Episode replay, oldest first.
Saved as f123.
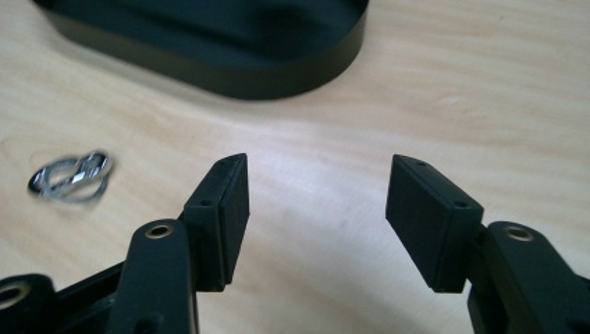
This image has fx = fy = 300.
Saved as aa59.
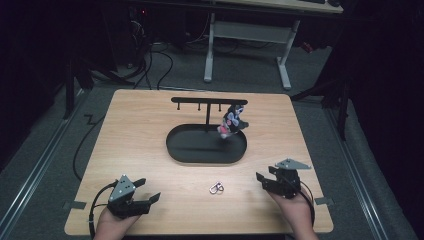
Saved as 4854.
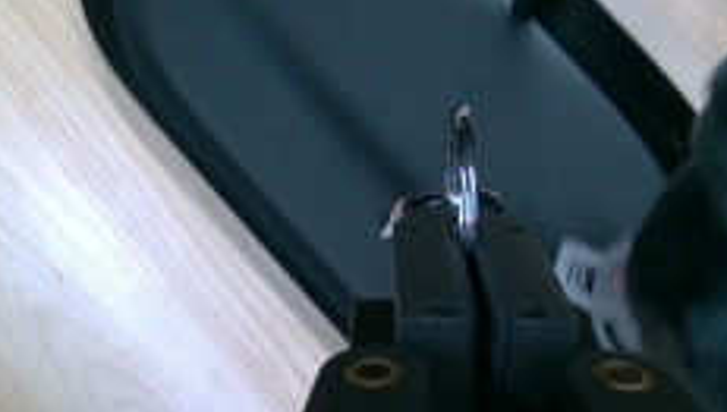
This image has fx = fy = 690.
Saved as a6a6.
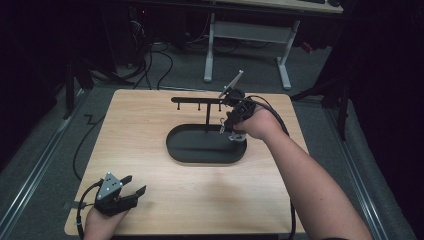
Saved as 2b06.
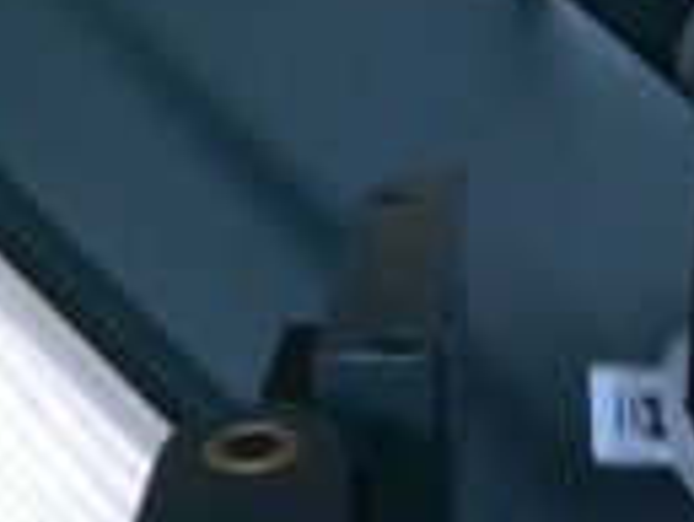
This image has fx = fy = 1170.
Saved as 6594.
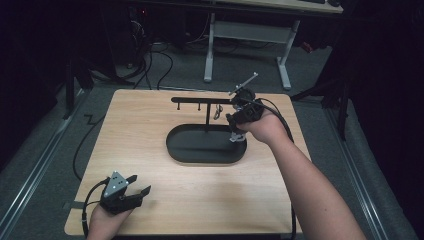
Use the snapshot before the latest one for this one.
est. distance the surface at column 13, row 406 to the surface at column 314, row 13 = 12.2 cm
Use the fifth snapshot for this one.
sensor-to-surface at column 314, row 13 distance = 30.1 cm
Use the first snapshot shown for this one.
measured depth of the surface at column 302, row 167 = 17.6 cm
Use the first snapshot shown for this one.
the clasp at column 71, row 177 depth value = 17.5 cm
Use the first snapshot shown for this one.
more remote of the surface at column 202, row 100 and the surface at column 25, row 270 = the surface at column 202, row 100
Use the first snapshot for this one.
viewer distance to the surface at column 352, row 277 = 14.3 cm
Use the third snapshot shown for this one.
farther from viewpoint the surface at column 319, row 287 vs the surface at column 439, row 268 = the surface at column 319, row 287
